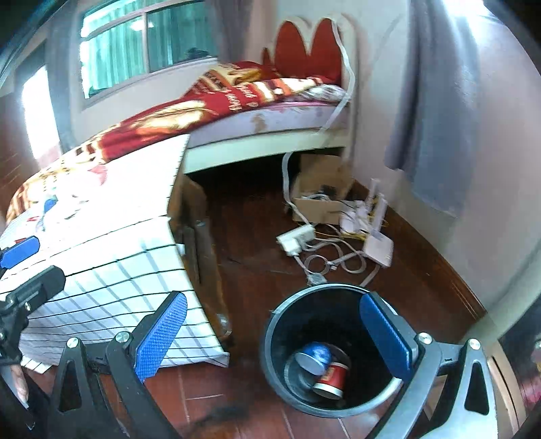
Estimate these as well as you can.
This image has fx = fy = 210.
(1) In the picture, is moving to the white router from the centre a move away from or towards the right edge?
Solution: towards
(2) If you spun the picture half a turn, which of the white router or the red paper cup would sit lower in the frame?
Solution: the white router
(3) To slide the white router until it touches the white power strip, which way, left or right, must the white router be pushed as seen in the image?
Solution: left
